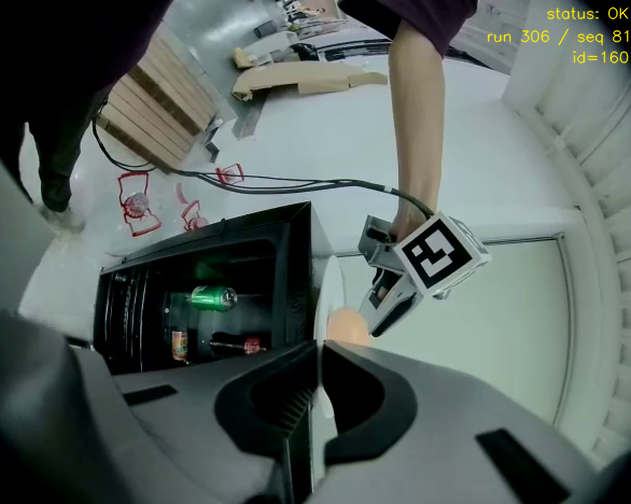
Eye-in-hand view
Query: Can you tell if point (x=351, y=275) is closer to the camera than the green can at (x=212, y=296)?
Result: No
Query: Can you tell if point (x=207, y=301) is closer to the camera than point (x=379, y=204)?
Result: Yes
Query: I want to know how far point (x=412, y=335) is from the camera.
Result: I'd say 65.1cm.
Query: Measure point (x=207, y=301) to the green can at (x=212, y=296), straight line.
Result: They're about 2.0cm apart.
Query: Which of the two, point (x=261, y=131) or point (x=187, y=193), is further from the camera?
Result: Farther: point (x=261, y=131)
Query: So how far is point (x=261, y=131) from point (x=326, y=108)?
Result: It's about 54.7cm.
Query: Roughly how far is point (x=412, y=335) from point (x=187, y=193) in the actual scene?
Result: It's about 134.9cm.
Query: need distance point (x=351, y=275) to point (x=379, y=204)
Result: 35.7cm or so.
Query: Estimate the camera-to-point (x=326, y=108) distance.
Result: Around 103.7cm.
